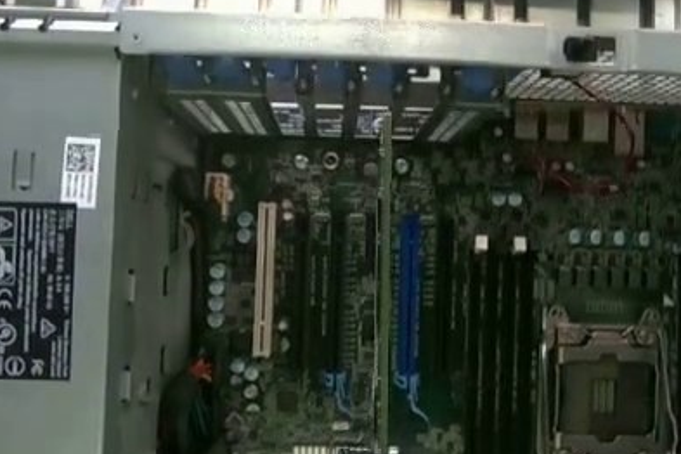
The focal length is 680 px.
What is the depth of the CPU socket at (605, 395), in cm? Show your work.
Real span ~ 7.6 cm
Edge pixels: (539, 395), (669, 395)
Apparent span = 669 - 539 = 130 px
Depth = focal length * real span / apparent span = 680 * 7.6 / 130 = 39.8 cm
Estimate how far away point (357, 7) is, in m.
0.421
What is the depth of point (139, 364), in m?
0.291
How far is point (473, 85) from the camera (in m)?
0.285
